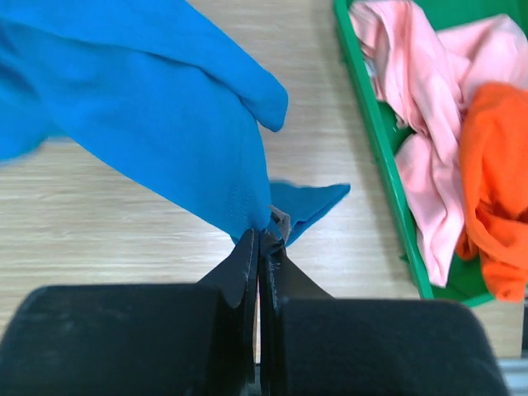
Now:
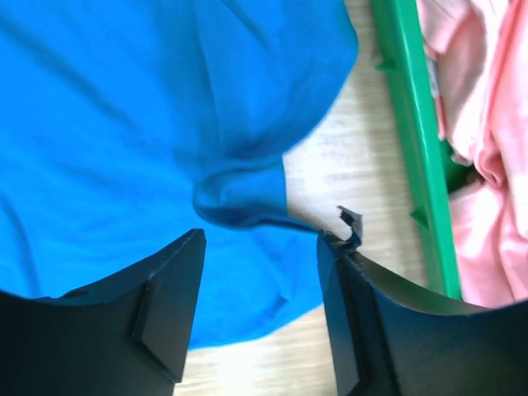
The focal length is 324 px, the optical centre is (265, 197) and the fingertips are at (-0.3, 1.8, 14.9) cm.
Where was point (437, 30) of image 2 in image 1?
[367, 34]
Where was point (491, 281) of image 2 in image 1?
[430, 200]
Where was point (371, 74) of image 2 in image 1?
[339, 70]
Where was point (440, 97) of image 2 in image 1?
[377, 77]
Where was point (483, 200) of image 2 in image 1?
[418, 145]
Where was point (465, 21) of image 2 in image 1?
[379, 27]
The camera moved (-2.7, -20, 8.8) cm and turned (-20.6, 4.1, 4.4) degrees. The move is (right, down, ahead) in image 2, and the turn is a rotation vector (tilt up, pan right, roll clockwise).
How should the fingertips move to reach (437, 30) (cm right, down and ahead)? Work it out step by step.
Match in image 1: (367, 34)
Lens distortion: small
Without the rotation = (367, 34) rotated by (20.6, -4.1, -4.4) degrees = (348, -157)
Parallax in y = -157 − 30 = -187 px
Pixels from centre = -157 − 197 = -354 px
Depth = (focal length × move down − pixels from centre × move ahead) ÷ parallax = (324 × (-20) − (-354) × 8.8) ÷ (-187) = (-6480 − (-3115.2)) ÷ (-187) = -3364.8 ÷ (-187) = 18.0 cm
Right of the camera ≈ 9.7 cm
Down from the camera ≈ -9.4 cm
Offset = (right, down, depth) − fingertips = (9.7, -9.4, 18.0) − (-0.3, 1.8, 14.9) = (10.0, -11.2, 3.1) cm
If I closed now, would that point be between the fingertips? no
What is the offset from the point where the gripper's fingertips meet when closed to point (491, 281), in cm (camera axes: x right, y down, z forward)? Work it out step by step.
Match in image 1: (430, 200)
Lens distortion: small
Without the rotation = (430, 200) rotated by (20.6, -4.1, -4.4) degrees = (407, 68)
Parallax in y = 68 − 281 = -213 px
Pixels from centre = 68 − 197 = -129 px
Depth = (focal length × move down − pixels from centre × move ahead) ÷ parallax = (324 × (-20) − (-129) × 8.8) ÷ (-213) = (-6480 − (-1135.2)) ÷ (-213) = -5344.8 ÷ (-213) = 25.1 cm
Right of the camera ≈ 17.8 cm
Down from the camera ≈ 6.6 cm
Offset = (right, down, depth) − fingertips = (17.8, 6.6, 25.1) − (-0.3, 1.8, 14.9) = (18.1, 4.8, 10.2) cm
If I closed now, would that point be between the fingertips? no
